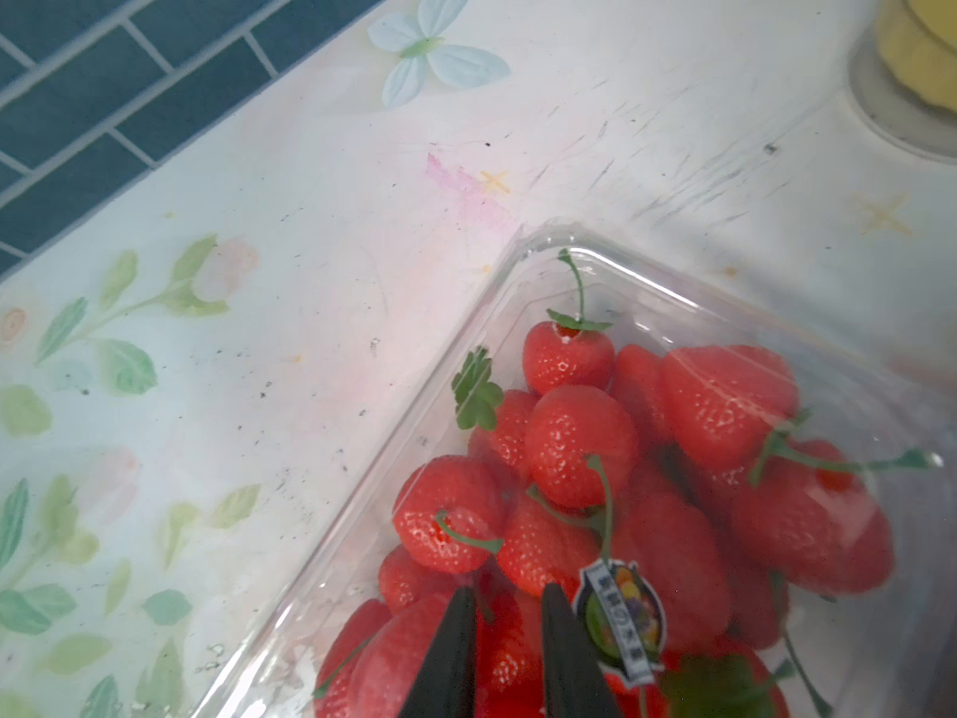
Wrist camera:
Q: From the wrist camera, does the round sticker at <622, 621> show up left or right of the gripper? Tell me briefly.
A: The round sticker at <622, 621> lies to the gripper's right.
